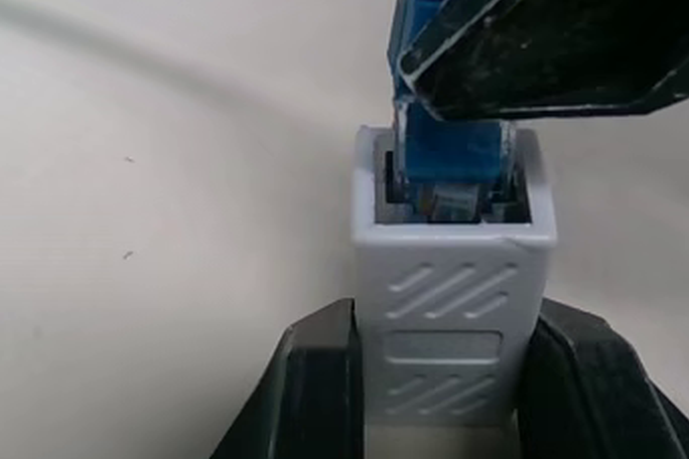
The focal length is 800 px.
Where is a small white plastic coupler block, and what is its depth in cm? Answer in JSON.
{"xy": [448, 294], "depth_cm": 8.2}
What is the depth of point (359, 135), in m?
0.089
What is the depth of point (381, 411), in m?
0.096
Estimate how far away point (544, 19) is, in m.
0.066
